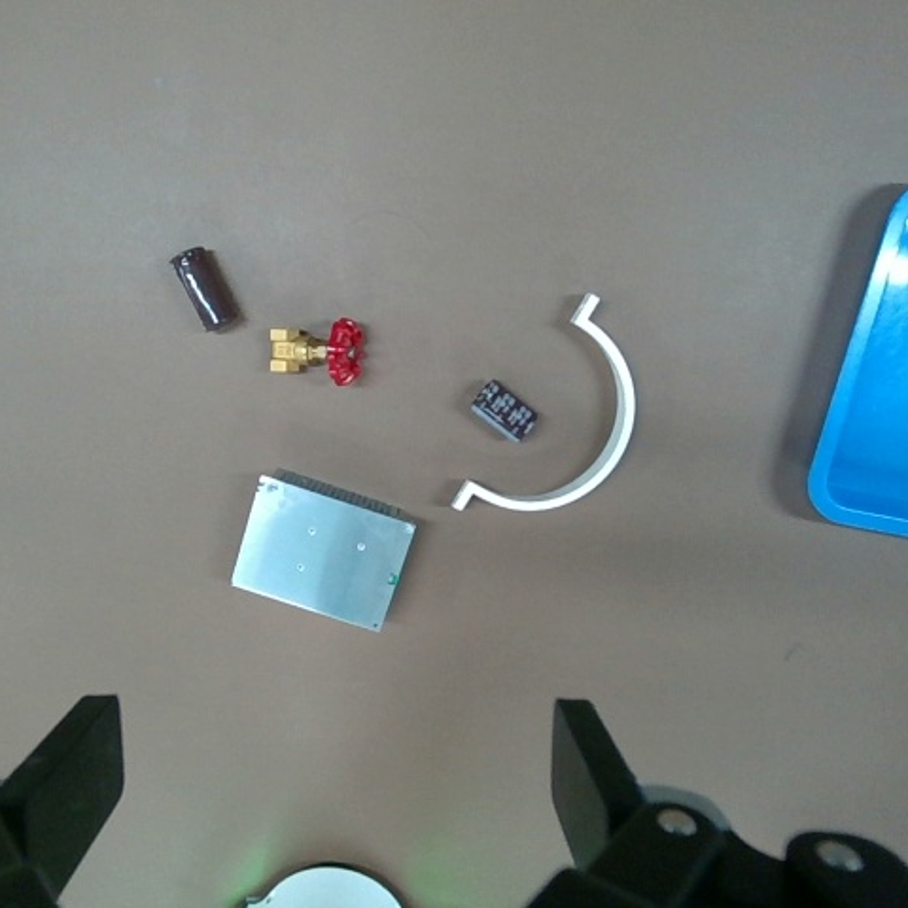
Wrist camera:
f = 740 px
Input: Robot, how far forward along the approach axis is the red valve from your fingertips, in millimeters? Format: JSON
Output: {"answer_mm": 404}
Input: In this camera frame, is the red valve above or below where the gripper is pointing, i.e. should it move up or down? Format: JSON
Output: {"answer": "up"}
